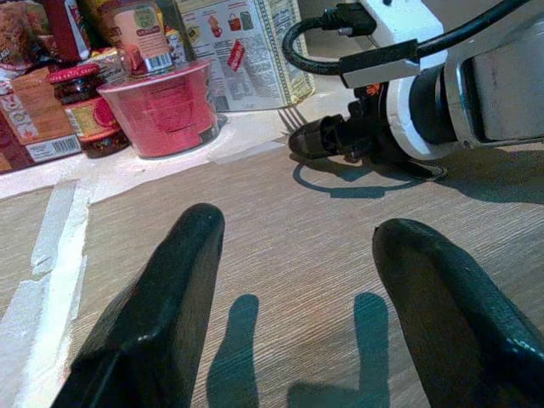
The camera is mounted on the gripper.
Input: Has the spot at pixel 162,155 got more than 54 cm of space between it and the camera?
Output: no
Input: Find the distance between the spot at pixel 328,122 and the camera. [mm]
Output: 250 mm
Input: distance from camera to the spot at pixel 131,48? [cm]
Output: 37.9 cm
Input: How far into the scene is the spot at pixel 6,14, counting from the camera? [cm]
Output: 39.8 cm
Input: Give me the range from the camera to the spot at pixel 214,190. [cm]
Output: 28.4 cm
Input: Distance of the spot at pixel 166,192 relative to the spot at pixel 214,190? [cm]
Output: 5.0 cm
